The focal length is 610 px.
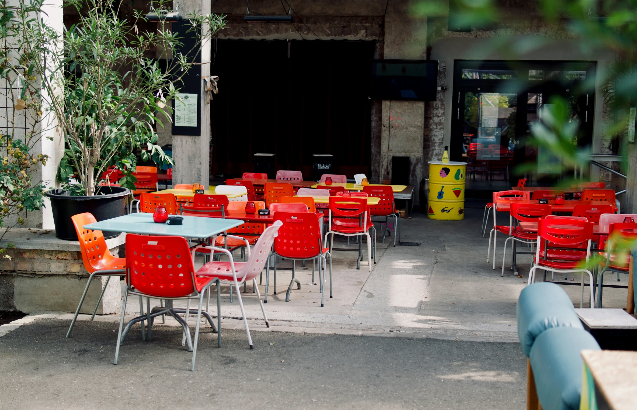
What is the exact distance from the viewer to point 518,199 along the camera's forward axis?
24.2 ft

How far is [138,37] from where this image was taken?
5.84 meters

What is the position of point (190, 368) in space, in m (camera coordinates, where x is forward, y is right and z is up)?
(3.73, -0.79, -1.00)

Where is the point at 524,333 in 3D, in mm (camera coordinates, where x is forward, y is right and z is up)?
(2044, 692, -431)

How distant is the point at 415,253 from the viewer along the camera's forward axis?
7521 millimetres

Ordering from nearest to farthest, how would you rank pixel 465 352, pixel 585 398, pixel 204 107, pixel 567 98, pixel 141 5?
pixel 567 98, pixel 585 398, pixel 465 352, pixel 204 107, pixel 141 5

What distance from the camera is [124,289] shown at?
5710mm

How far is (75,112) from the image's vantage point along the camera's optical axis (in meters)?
5.60

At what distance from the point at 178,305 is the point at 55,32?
2.47 metres

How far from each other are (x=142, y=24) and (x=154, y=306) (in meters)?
10.5

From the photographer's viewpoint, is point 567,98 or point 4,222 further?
point 4,222

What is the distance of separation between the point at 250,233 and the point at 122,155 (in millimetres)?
1578

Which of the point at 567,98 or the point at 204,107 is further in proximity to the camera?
the point at 204,107

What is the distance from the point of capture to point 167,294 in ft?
12.3

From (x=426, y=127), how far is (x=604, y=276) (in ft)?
21.4

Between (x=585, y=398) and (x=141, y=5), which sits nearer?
(x=585, y=398)

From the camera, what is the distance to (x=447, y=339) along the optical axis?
4330 mm

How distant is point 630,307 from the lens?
408cm

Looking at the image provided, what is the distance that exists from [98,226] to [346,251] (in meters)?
3.84

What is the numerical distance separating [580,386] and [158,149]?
547cm

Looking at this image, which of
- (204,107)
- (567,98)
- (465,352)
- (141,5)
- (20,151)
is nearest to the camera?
(567,98)

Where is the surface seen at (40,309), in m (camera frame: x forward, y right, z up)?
(4.78, -2.18, -0.82)

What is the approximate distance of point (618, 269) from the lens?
480 cm
